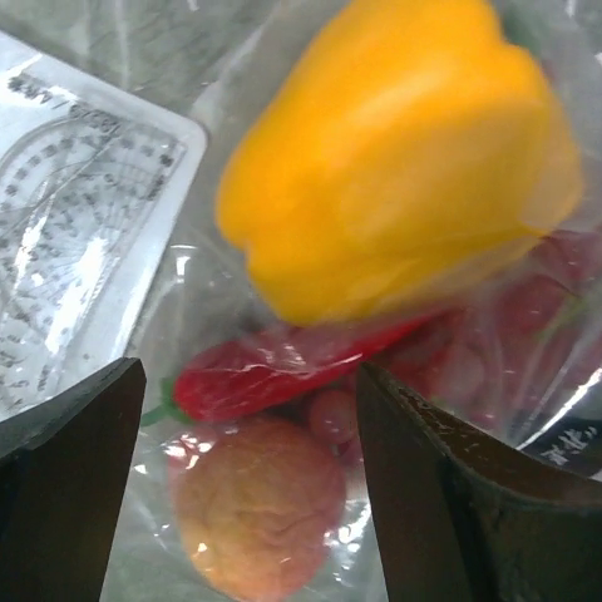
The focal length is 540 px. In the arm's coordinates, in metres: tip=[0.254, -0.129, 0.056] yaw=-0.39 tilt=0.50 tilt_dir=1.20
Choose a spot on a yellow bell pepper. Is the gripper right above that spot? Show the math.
Yellow bell pepper: at (401, 176)
Where the gripper would land: (255, 297)
Gap right in the picture ~ 0.034 m
Gap up in the picture ~ 0.055 m
Picture right, in the arm's axes = (cos(yaw), sin(yaw)) = (cos(-0.39), sin(-0.39)) = (0.925, -0.380)
Picture up, in the arm's axes = (-sin(yaw), cos(yaw)) = (0.380, 0.925)
Move = gap right * picture right + gap up * picture up = 0.034 * (0.925, -0.380) + 0.055 * (0.380, 0.925) = (0.052, 0.038) m
New position = tip + move = (0.254, -0.129) + (0.052, 0.038) = (0.306, -0.091) m
Length of the move = sqrt(0.052**2 + 0.038**2) = 0.064 m
Lined up (within 0.02 m)? 0.064 >= 0.02, so no
